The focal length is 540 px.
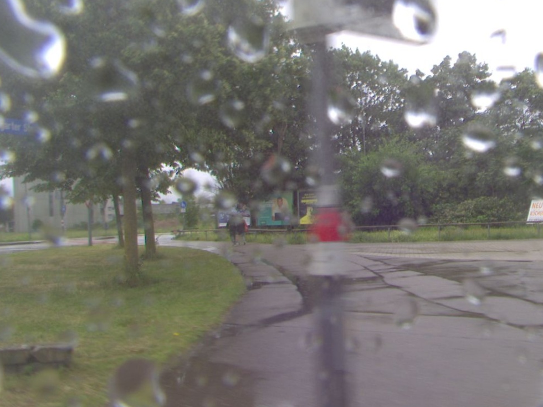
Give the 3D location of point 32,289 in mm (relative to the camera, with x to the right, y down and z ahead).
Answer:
(-5123, 1845, 13007)

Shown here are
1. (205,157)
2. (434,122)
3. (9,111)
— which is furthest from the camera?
(434,122)

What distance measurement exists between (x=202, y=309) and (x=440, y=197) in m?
32.9

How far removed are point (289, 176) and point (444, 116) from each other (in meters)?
15.5

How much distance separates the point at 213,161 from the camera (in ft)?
69.4

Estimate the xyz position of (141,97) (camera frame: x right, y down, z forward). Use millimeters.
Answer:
(-2548, -2063, 11711)

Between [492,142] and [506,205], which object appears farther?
[492,142]

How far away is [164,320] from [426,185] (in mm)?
30470

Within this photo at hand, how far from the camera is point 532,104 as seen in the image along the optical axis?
130 ft

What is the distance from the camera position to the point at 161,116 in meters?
13.3

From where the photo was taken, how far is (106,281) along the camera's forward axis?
13.2 metres

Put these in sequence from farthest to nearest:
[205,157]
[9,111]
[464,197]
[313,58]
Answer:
[464,197] → [205,157] → [9,111] → [313,58]

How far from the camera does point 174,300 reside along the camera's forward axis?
10.4 meters

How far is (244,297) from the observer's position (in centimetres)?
1019

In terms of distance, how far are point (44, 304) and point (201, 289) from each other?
110 inches

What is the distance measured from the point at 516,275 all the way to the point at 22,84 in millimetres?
10675

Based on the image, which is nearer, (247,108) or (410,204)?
(247,108)

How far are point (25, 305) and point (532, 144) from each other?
110 feet

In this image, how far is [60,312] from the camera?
959 cm

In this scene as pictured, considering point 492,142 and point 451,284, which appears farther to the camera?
point 492,142

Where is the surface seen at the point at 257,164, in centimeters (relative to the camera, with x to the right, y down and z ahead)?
(-93, -304, 4505)

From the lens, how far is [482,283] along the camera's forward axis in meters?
9.94

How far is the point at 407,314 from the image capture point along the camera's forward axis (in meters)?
7.42
